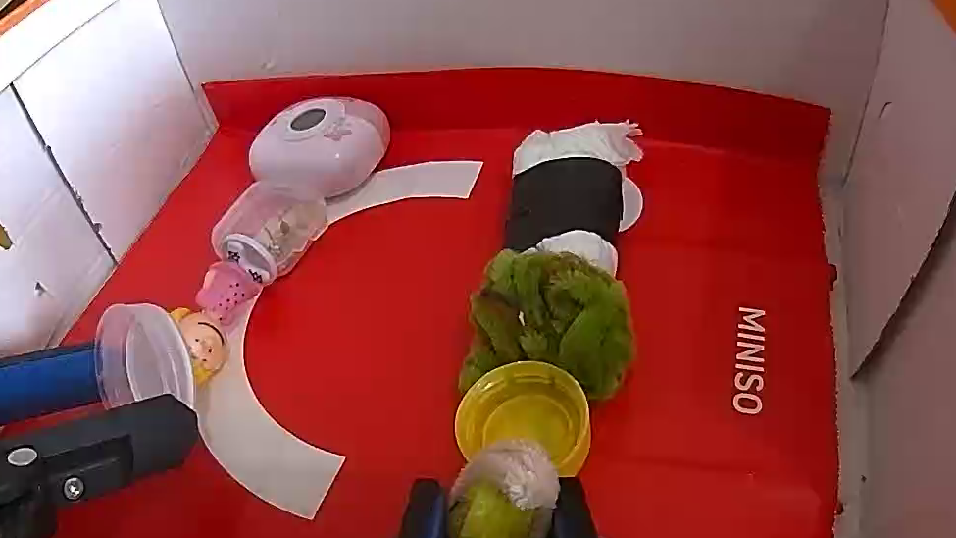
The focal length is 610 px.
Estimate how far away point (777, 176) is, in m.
0.19
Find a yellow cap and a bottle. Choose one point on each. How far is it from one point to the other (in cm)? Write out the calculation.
Yellow cap: at (523, 417), depth ≈ 13.9 cm
Bottle: at (270, 229), depth ≈ 18.2 cm
Gap across the image ≈ 9.4 cm
Depth gap = 18.2 - 13.9 = 4.3 cm
Distance = sqrt(gap across the image^2 + depth gap^2) = sqrt(9.4^2 + 4.3^2) = 10.3 cm
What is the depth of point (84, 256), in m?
0.20
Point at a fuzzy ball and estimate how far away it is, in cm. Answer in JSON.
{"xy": [501, 518], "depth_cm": 10.7}
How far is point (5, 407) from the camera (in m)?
0.13
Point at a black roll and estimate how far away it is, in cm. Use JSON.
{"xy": [570, 188], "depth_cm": 17.0}
